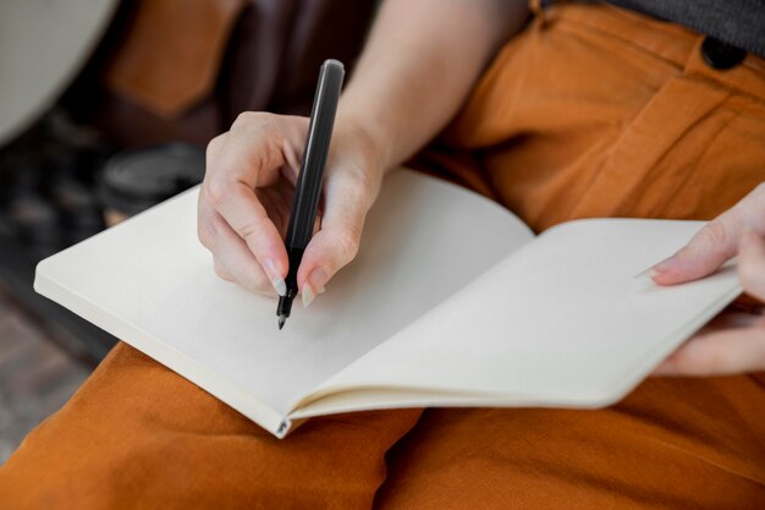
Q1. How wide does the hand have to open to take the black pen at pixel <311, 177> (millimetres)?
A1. Roughly 11 mm.

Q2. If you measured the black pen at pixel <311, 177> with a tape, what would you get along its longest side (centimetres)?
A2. Roughly 12.7 cm.

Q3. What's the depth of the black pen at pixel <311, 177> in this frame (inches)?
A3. Roughly 21.2 in.

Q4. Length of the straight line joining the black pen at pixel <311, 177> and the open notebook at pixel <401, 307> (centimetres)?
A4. Roughly 7.5 cm.

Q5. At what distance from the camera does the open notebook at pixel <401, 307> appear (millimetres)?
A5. Roughly 549 mm.

